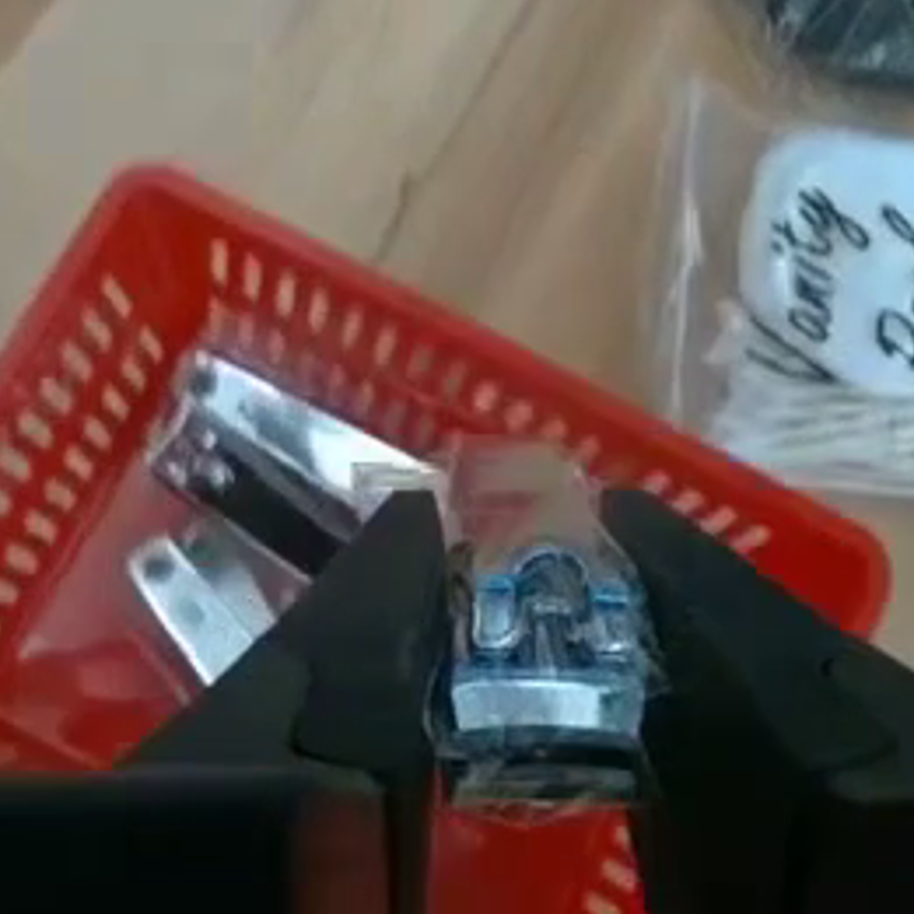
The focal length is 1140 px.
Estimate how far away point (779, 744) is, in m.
0.062
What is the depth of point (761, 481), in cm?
19.9
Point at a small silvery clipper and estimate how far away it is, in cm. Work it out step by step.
Position in the image: (534, 660)
Edge pixels: (454, 623), (650, 632)
Apparent size = √((650 - 454)² + (632 - 623)²) = 196 px
Real size ≈ 1.4 cm
Distance = focal length · real size / apparent size = 1140 · 1.4 / 196 = 8.1 cm
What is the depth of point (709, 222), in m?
0.269
